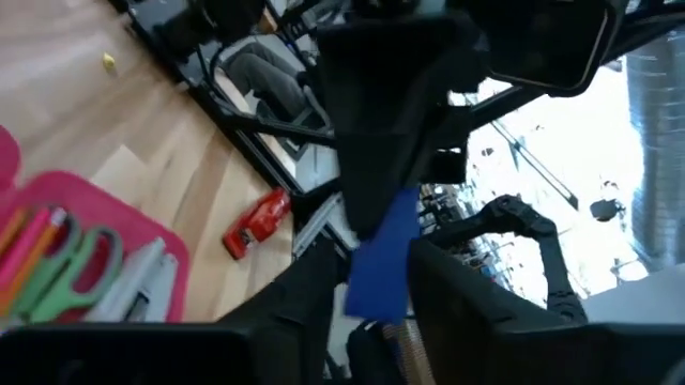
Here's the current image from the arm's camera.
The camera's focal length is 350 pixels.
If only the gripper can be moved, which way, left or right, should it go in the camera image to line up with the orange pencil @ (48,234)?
left
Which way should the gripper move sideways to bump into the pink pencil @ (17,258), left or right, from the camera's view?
left
